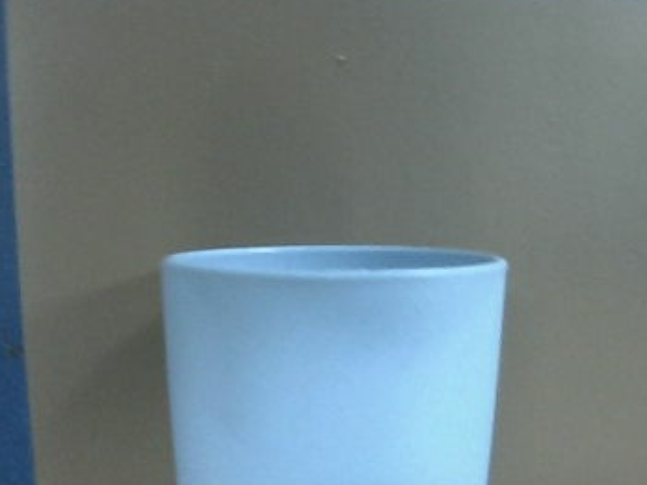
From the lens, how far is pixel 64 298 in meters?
0.222

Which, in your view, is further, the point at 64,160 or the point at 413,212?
the point at 413,212

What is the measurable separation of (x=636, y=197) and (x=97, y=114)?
16.1cm

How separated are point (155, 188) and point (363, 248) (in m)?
0.057

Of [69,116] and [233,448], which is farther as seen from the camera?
[69,116]

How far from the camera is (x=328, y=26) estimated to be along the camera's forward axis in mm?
241

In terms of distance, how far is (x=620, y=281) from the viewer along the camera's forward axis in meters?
0.263

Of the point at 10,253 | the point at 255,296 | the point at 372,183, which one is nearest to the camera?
the point at 255,296

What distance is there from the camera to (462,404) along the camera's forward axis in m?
0.191

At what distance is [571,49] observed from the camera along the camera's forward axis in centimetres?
26.0

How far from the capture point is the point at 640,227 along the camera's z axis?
0.869ft

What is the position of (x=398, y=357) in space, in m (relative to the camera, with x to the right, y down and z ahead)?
(0.016, 0.024, 0.178)

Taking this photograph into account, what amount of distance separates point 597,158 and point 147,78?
0.443ft

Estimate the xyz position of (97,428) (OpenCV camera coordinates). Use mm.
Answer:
(-57, 47, 223)

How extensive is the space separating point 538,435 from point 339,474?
97 mm

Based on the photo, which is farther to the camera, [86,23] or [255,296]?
[86,23]

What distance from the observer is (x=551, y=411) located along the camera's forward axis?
0.839ft

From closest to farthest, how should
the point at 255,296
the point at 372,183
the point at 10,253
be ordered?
1. the point at 255,296
2. the point at 10,253
3. the point at 372,183

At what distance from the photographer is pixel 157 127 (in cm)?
22.9

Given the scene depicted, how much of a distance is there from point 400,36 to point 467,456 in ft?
0.393

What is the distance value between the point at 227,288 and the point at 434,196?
88mm

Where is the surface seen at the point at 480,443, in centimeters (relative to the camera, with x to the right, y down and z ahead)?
(3.8, 4.8, 20.4)

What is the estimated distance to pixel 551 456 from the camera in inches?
10.05
